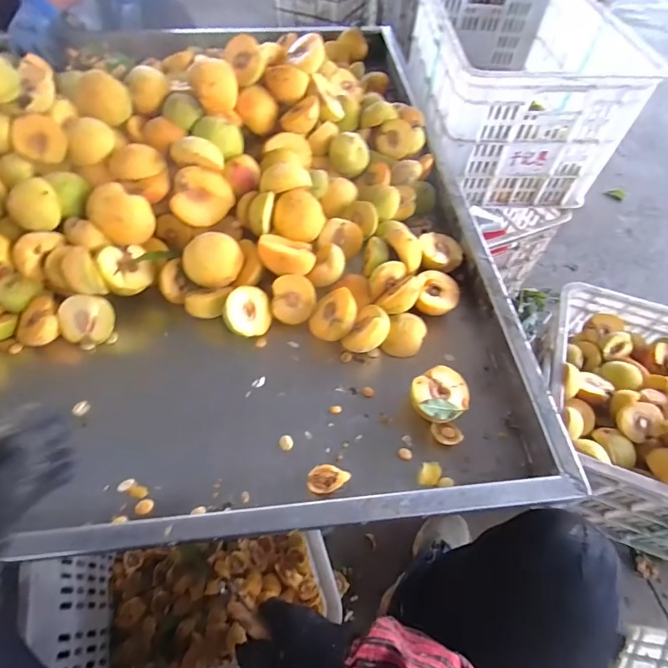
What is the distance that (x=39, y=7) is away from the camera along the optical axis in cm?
93.3

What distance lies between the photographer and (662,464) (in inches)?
23.07

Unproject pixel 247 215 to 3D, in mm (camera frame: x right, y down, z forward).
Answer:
(-126, -172, 592)

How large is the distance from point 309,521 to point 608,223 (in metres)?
1.437

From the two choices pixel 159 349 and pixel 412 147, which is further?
pixel 412 147

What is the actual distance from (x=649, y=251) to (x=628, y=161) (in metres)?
0.602

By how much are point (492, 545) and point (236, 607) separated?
43.6cm

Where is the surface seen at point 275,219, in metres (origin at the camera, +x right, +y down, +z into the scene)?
(-0.084, -0.166, 0.587)

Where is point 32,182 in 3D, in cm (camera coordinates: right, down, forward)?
(-37.8, -18.9, 50.9)

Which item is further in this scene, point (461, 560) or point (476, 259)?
point (461, 560)

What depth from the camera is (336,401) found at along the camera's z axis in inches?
19.37

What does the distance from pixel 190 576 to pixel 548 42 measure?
146.9 cm

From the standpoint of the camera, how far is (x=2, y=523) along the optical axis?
0.772 feet

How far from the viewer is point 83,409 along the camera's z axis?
18.97 inches

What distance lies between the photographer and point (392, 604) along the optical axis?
0.672 m

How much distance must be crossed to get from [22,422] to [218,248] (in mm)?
312

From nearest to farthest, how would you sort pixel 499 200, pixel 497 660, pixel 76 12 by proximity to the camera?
1. pixel 497 660
2. pixel 499 200
3. pixel 76 12

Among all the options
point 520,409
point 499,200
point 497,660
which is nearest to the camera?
point 520,409

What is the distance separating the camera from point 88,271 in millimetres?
489

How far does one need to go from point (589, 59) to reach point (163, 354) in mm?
1084

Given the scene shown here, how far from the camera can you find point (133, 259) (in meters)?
0.542

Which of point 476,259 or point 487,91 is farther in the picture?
point 487,91

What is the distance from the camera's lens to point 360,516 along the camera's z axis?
377 millimetres
